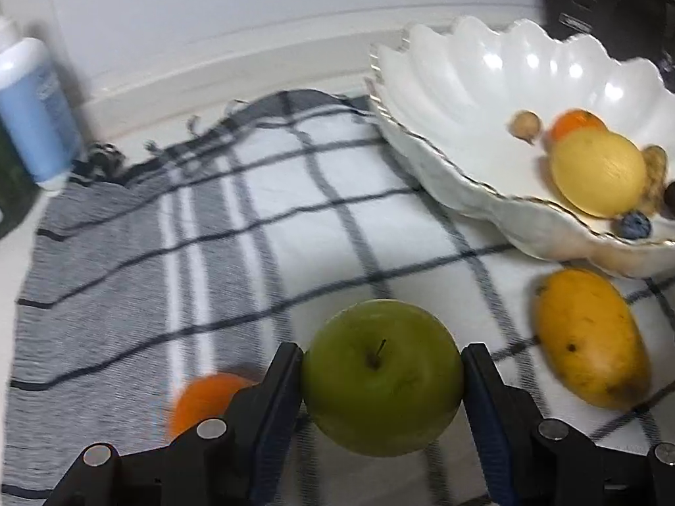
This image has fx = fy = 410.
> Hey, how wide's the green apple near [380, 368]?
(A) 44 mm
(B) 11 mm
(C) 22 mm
(A) 44 mm
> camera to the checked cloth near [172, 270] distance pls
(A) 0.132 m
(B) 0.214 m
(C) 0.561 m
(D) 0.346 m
(B) 0.214 m
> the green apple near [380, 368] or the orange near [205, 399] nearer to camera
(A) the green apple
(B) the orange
(A) the green apple
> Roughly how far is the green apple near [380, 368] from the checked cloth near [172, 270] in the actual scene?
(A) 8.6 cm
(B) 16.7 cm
(B) 16.7 cm
